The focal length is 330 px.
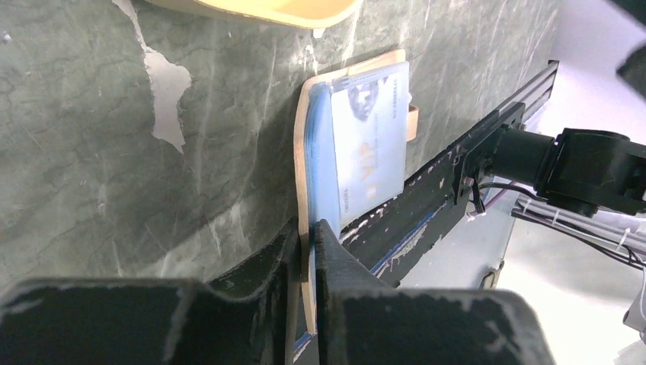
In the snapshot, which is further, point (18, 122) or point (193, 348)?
point (18, 122)

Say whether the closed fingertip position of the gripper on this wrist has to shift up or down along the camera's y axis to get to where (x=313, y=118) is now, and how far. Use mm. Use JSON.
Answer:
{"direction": "up", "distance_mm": 52}

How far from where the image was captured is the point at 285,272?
0.09 metres

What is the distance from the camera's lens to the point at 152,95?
118 mm

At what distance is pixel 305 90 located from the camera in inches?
6.68

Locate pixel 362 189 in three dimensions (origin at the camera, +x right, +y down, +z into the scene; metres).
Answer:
(0.028, 0.003, 0.224)

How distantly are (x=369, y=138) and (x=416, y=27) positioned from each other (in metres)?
0.09

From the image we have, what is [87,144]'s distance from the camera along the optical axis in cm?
10.9

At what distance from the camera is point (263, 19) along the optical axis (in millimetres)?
94

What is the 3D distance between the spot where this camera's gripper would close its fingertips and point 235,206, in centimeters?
3.9

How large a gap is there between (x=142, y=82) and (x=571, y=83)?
70.0cm

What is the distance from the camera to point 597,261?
858 mm

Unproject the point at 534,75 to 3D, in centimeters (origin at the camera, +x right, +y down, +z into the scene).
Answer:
(31.8, -16.4, 48.8)

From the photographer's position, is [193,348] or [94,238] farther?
[94,238]

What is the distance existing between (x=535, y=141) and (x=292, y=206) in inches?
12.88

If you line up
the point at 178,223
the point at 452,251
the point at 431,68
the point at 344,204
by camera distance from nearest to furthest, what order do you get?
the point at 178,223
the point at 344,204
the point at 431,68
the point at 452,251

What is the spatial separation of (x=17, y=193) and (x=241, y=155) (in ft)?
0.26

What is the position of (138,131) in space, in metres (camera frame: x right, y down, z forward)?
(-0.067, -0.019, 0.119)

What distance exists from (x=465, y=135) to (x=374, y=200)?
0.18 metres

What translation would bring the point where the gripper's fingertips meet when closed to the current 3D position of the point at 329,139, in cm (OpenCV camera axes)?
(1.0, -4.3, 3.7)

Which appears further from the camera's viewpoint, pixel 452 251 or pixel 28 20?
pixel 452 251

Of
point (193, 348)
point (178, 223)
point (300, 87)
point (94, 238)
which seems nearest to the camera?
point (193, 348)

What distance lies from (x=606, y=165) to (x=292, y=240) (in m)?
0.35

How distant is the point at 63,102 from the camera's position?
0.330 ft

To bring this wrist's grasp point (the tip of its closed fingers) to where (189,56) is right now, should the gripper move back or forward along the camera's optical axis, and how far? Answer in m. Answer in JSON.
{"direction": "back", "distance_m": 0.026}

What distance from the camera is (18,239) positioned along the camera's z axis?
104mm

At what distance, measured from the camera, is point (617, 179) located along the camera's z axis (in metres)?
0.31
